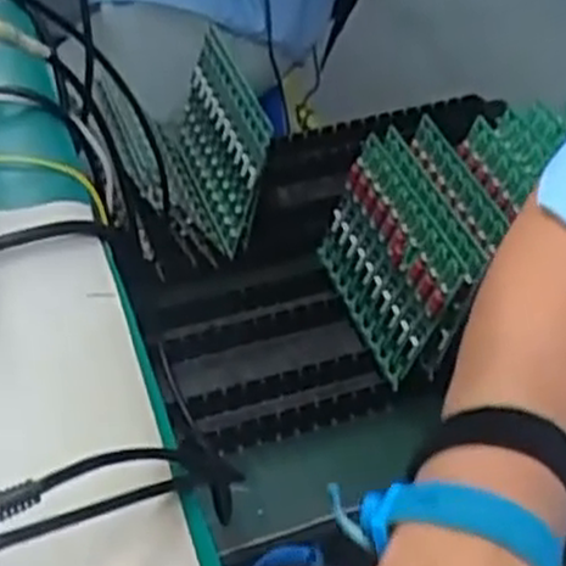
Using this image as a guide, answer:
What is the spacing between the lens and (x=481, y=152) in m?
0.76

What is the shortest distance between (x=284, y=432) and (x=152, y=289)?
0.524 feet

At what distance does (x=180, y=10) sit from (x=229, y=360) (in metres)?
0.40

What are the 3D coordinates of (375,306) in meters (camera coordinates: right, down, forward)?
(0.071, 0.019, 0.734)

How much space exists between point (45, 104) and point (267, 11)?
0.55 meters

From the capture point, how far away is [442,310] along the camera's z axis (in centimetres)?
66.9

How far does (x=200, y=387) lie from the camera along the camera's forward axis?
77.4 centimetres

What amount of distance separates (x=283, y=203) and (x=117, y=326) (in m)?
0.46

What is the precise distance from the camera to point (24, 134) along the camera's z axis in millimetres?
540

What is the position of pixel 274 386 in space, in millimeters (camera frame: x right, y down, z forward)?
(-6, 80, 720)

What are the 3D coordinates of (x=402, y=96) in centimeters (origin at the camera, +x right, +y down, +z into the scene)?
(29.9, -45.9, 244.2)

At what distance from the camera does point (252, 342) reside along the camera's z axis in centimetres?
77.4

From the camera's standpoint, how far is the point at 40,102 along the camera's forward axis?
52.9 cm

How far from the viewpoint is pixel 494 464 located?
1.086 ft

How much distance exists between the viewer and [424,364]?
712 millimetres

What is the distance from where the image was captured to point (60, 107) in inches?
21.10
